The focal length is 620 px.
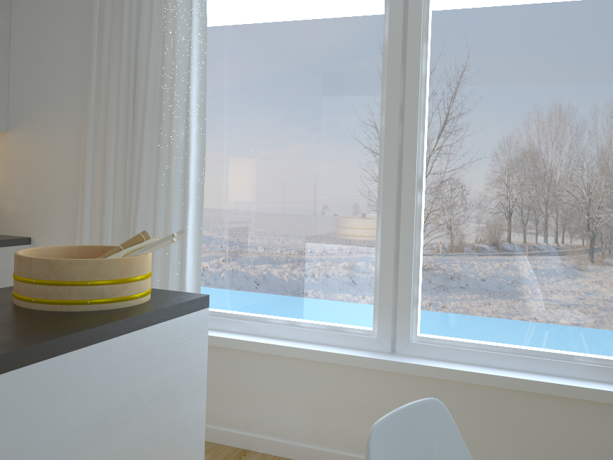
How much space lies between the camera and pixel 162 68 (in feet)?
10.3

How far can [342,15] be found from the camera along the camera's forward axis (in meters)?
2.92

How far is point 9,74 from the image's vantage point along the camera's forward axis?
3606 mm

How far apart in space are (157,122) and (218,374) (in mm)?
1300

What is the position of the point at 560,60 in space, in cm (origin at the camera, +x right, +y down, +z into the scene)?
(107, -71, 257)

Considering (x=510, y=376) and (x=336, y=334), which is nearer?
(x=510, y=376)

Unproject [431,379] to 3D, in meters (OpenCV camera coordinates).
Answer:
(0.55, 0.65, 2.76)

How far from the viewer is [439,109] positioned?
9.08 ft

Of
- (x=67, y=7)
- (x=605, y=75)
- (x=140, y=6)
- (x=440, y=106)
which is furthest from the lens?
(x=67, y=7)

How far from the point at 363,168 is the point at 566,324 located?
1.11 m

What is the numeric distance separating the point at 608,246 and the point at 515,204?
402 millimetres

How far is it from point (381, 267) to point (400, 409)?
1.74 metres

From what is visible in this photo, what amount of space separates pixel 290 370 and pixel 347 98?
52.0 inches

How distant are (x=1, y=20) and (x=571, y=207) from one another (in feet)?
10.5

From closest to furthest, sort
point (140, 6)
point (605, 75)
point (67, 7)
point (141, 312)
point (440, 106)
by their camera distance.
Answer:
point (141, 312), point (605, 75), point (440, 106), point (140, 6), point (67, 7)

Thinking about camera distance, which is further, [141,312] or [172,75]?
[172,75]

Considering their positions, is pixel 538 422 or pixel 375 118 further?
pixel 375 118

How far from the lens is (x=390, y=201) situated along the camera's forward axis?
9.33 ft

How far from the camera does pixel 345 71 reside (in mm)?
2926

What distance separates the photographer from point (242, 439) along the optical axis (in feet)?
10.3

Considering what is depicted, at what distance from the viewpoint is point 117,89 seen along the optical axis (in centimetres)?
324

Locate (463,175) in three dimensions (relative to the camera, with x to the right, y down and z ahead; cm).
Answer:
(70, -24, 274)

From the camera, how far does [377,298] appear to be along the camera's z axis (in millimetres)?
2912
